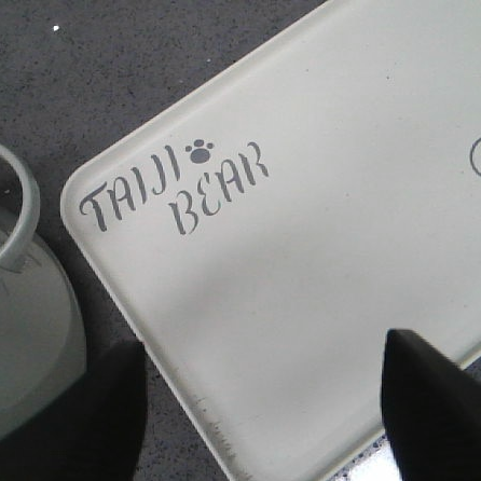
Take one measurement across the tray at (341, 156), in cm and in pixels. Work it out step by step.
Physical size ≈ 27.0 cm
Endpoints: (266, 44), (476, 356)
Size in the image = sqrt((476 - 266)^2 + (356 - 44)^2) = 376 px
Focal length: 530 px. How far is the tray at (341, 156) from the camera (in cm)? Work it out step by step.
Distance from the camera = focal length * physical size / size in the image = 530 * 27.0 / 376 = 38.1 cm
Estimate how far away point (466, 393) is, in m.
0.089
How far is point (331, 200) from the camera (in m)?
0.379
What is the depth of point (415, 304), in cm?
35.2
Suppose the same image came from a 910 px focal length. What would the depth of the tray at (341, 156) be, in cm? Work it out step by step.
Distance from the camera = focal length * physical size / size in the image = 910 * 27.0 / 376 = 65.3 cm
